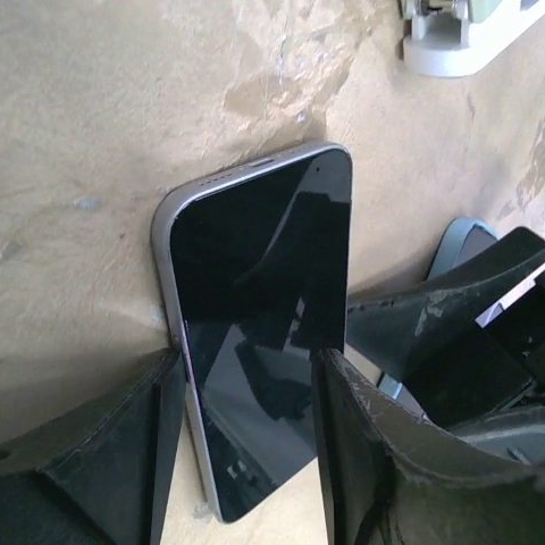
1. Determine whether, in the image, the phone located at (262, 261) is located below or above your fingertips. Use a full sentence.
The phone located at (262, 261) appears above the fingertips in the image.
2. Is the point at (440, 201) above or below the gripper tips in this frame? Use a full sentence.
In the frame, the point at (440, 201) is above the gripper tips.
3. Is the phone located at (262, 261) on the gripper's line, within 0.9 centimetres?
no
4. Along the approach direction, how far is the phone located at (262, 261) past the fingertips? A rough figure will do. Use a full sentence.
The axial distance from the jaws to the phone located at (262, 261) is 2 centimetres.
